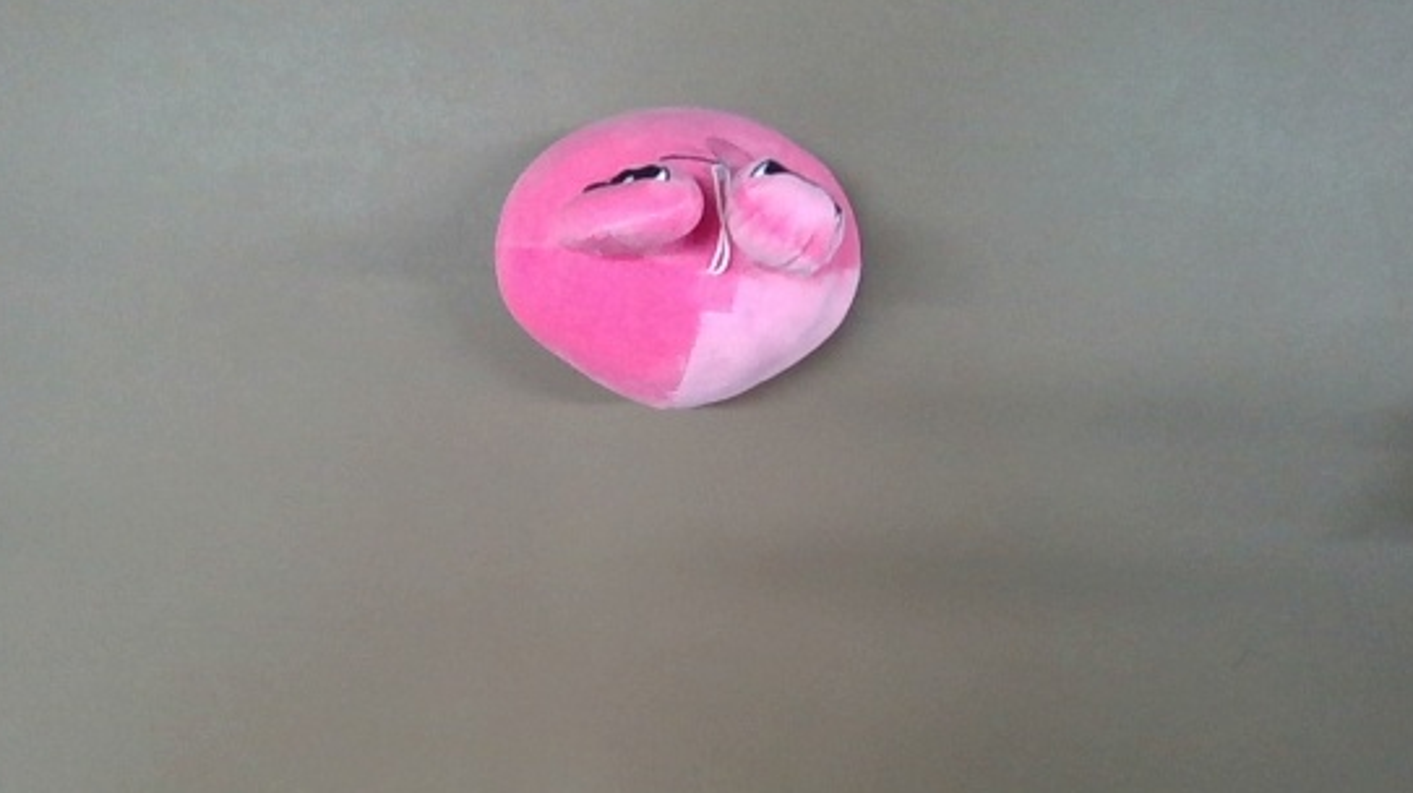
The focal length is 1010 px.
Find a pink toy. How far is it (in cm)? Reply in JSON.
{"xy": [676, 288], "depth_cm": 44.9}
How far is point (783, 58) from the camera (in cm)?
54.1
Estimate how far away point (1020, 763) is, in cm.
64.6
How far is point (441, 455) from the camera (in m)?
0.621
